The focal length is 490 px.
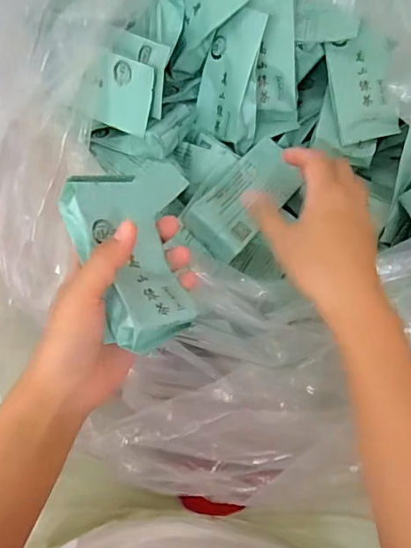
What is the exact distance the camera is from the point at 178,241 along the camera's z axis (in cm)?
43.8

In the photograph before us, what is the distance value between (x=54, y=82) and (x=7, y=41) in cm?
3.9

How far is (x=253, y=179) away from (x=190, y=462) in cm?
24.4

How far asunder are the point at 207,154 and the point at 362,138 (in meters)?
0.14

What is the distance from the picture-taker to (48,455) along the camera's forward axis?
31.4cm

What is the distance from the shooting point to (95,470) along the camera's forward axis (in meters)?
0.45

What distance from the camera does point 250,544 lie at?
393mm

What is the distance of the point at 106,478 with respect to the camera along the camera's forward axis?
45.5 centimetres

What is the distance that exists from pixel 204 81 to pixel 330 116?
0.383 feet

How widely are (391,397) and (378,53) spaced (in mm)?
304

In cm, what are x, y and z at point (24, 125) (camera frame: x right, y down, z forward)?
(-13.2, -10.8, 37.9)

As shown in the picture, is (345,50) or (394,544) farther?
(345,50)

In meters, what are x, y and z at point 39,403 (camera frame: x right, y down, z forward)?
(-0.100, 0.078, 0.298)

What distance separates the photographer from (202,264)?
43.7cm

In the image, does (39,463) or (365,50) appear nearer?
(39,463)

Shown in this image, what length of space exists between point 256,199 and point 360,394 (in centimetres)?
16.2

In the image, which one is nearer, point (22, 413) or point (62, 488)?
point (22, 413)

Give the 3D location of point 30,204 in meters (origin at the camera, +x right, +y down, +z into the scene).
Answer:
(-0.134, -0.052, 0.393)

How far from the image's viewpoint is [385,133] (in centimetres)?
43.1

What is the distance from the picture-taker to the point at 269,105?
0.46 m

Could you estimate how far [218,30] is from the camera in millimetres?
430
